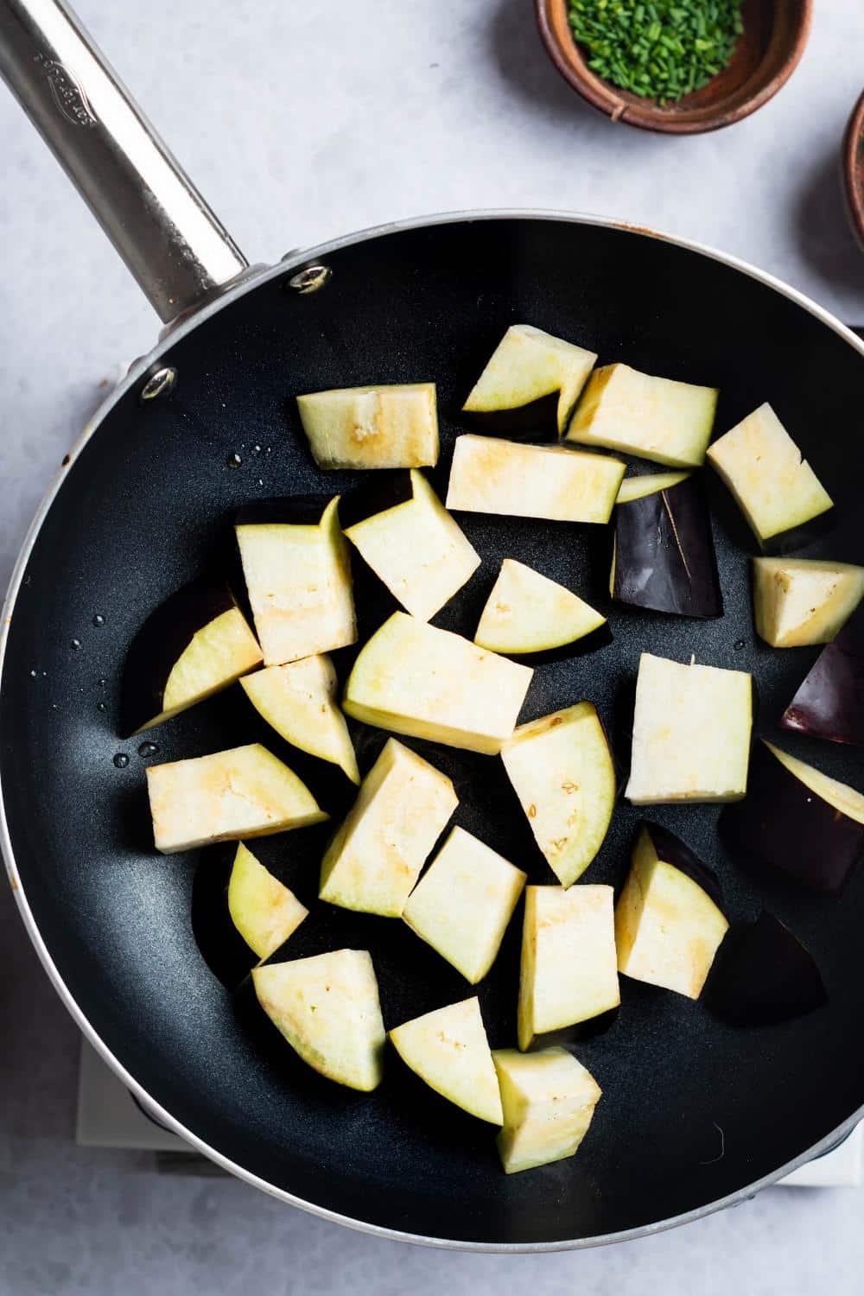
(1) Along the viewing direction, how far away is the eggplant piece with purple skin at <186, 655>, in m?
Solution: roughly 0.468 meters
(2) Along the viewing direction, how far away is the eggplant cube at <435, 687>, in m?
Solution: roughly 0.475 meters
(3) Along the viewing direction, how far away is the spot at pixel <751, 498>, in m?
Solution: roughly 0.486 meters
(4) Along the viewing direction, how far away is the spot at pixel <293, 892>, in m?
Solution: roughly 0.487 meters
